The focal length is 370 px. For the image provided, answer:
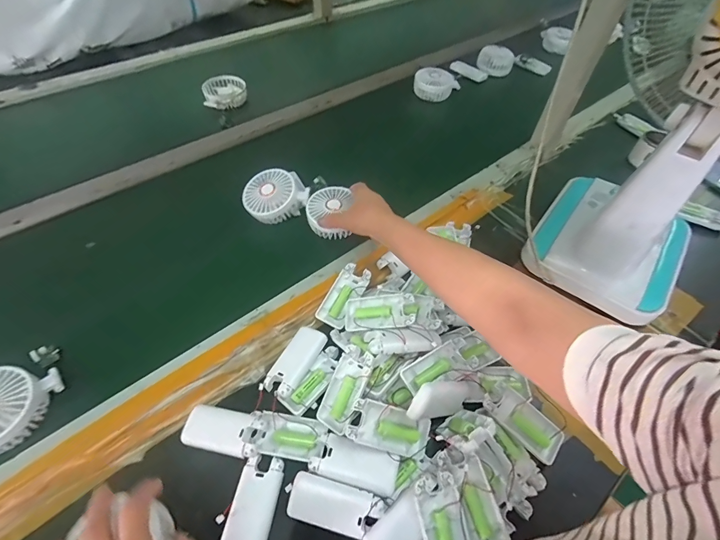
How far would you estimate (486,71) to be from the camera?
963 millimetres

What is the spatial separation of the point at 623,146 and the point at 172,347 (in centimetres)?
98.3

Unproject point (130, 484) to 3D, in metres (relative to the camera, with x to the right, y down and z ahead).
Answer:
(-0.253, 0.237, 0.414)

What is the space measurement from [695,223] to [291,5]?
1250 millimetres

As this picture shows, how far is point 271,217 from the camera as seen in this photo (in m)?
0.593

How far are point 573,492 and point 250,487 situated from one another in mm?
348

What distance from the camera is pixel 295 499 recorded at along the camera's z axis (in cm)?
37.9

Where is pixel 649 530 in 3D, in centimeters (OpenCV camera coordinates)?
(17.0, 15.2, 21.1)

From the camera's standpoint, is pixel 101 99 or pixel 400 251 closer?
pixel 400 251

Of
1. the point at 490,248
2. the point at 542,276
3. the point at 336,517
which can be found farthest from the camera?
the point at 490,248

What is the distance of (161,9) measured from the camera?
95.6 cm

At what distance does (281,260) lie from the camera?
600mm

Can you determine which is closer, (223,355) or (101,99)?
(223,355)

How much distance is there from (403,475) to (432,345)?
0.475ft

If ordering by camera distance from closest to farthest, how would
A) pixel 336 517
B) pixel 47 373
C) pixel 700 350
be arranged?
pixel 700 350 < pixel 336 517 < pixel 47 373

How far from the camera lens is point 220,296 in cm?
56.6

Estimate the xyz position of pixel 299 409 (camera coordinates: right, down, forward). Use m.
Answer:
(-0.071, 0.164, 0.434)

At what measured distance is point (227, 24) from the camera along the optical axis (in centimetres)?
124.8

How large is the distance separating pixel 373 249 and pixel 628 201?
13.47 inches

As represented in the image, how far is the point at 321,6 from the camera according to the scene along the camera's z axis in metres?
1.129

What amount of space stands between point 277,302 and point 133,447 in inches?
9.06

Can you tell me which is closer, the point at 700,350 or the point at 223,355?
the point at 700,350

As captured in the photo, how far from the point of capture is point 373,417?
40.3 cm
